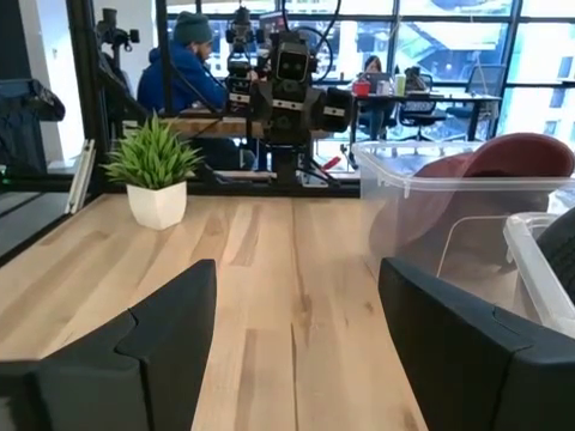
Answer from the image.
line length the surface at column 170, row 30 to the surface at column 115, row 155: 1.630 m
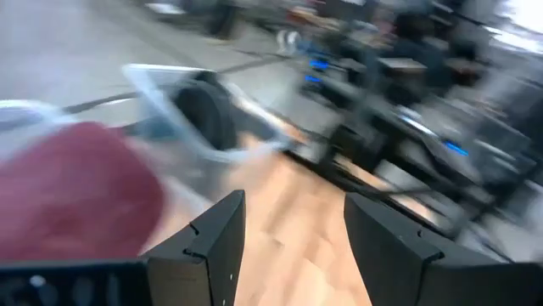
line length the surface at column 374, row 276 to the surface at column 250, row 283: 0.439 m
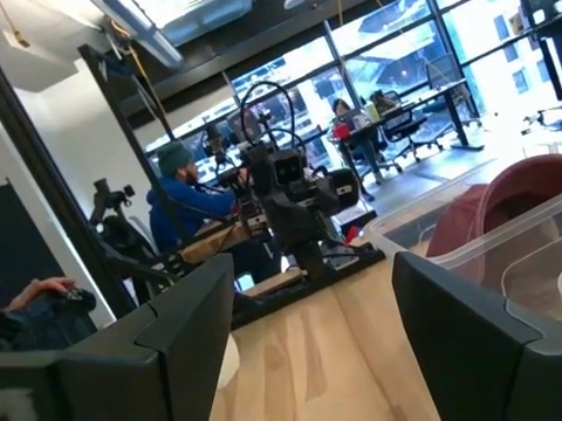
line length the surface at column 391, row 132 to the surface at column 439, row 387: 4.646 m
